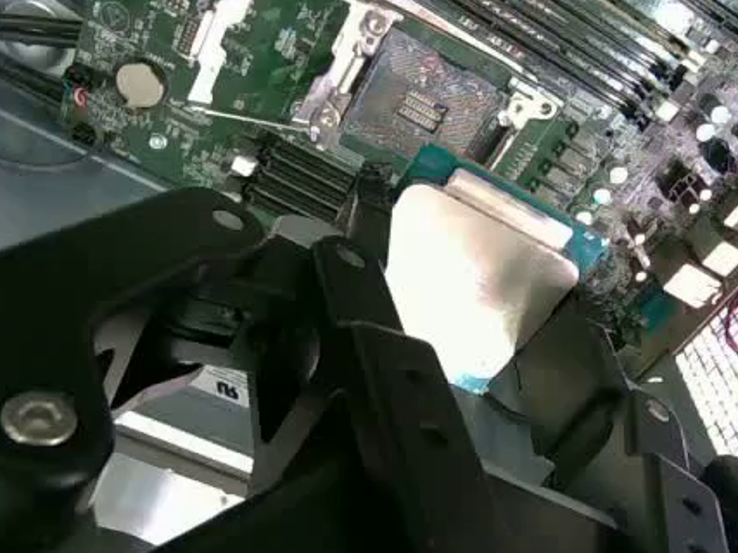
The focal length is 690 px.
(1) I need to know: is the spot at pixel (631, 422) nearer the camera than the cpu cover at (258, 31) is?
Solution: yes
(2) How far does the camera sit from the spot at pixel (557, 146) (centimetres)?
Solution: about 31.3 cm
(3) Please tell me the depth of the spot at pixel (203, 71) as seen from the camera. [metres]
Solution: about 0.263 m
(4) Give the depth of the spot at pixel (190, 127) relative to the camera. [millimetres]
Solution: about 324 mm
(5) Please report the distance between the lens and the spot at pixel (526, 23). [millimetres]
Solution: about 285 mm
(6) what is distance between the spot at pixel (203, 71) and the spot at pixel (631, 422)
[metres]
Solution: about 0.211 m
